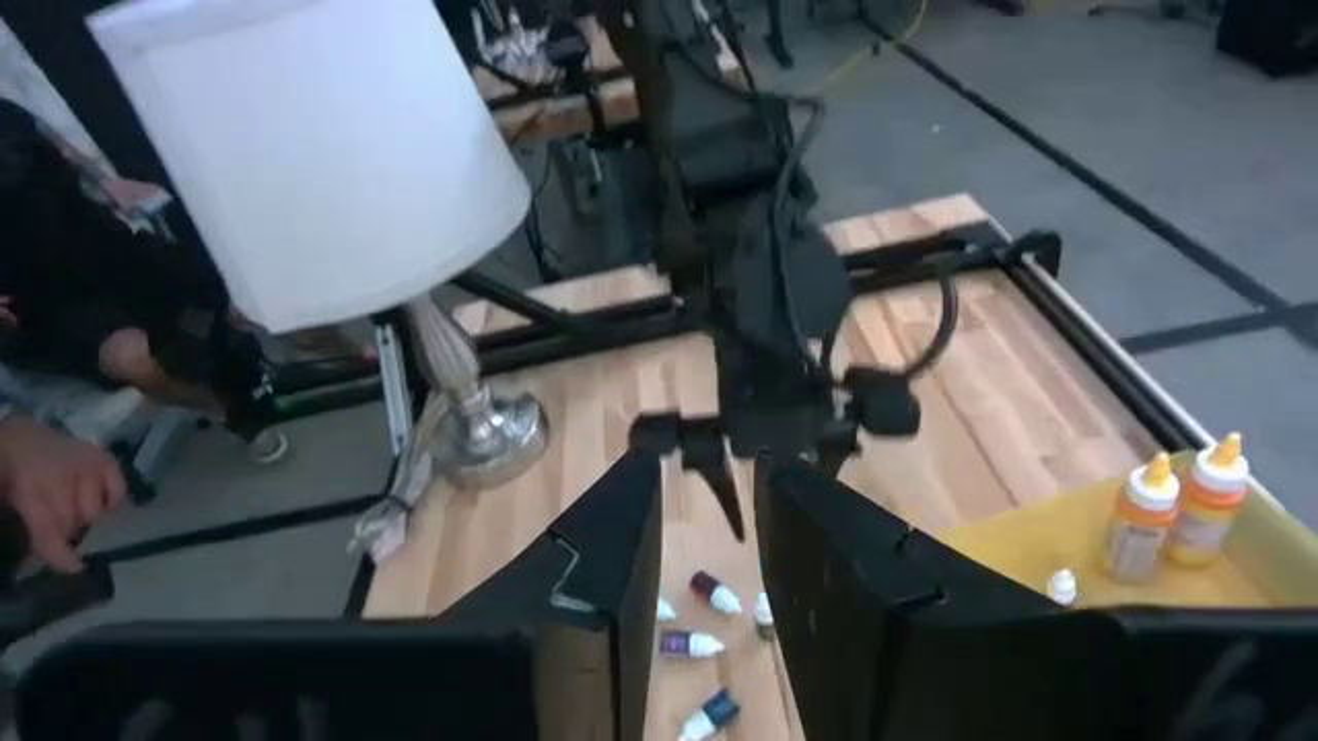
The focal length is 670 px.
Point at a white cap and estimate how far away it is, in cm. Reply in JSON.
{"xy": [1063, 579], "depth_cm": 45.6}
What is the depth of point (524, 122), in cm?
165.5
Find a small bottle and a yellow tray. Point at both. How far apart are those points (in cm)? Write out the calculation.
Small bottle: pixel (1220, 474), depth: about 43.4 cm
Yellow tray: pixel (1041, 538), depth: about 51.2 cm
Difference in the image plane: about 9.6 cm
Depth difference = 51.2 - 43.4 = 7.8 cm
Distance = sqrt(difference in the image plane^2 + depth difference^2) = sqrt(9.6^2 + 7.8^2) = 12.4 cm
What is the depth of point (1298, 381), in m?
1.585
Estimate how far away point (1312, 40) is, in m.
2.721
